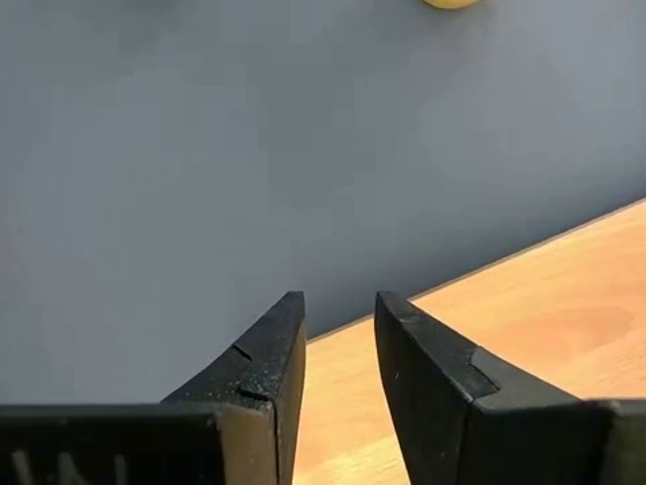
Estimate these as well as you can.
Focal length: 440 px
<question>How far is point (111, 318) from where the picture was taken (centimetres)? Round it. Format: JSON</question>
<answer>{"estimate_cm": 32}</answer>
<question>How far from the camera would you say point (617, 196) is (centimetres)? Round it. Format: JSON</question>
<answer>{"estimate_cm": 32}</answer>
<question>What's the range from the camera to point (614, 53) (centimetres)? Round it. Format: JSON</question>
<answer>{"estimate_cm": 33}</answer>
